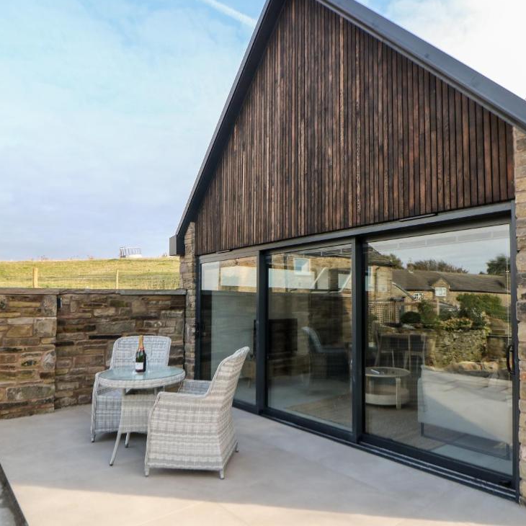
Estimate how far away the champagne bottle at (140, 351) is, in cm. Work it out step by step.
Edge pixels: (141, 335), (140, 372)
Physical span ≈ 39.4 cm
Apparent span = √((141 - 140)² + (372 - 335)²) = 37 px
Focal length ≈ 440 px
Depth = focal length · physical span / apparent span = 440 · 39.4 / 37 = 468.5 cm
